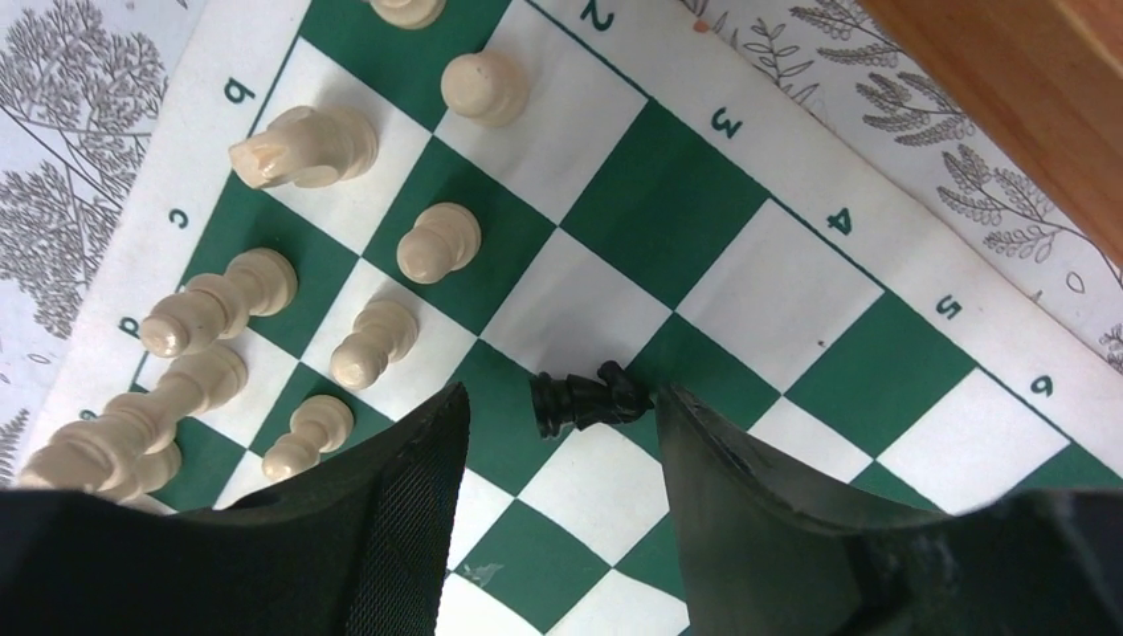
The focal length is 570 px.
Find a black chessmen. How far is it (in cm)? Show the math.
Location: (575, 400)
Opposite edges: (533, 408), (642, 386)
Span in the image = sqrt((642 - 533)^2 + (408 - 386)^2) = 111 px
Actual span ≈ 3.0 cm
Depth = focal length * actual span / span in the image = 570 * 3.0 / 111 = 15.4 cm
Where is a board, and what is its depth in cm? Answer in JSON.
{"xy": [707, 255], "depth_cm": 14.2}
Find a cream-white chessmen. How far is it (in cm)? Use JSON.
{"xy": [314, 149], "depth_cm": 10.9}
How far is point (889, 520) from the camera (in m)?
0.062
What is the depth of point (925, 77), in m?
0.127
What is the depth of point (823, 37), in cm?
12.5
